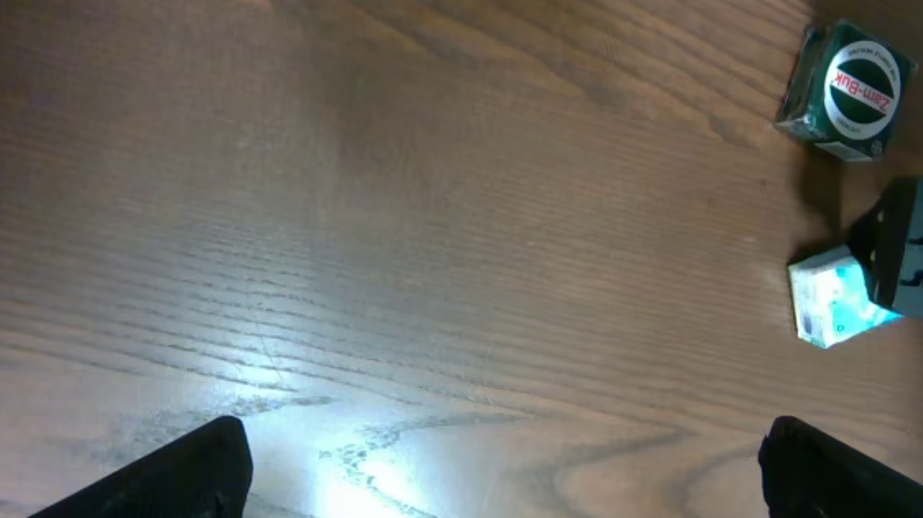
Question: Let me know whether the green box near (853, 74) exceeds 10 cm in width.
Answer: no

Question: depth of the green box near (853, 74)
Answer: about 0.307 m

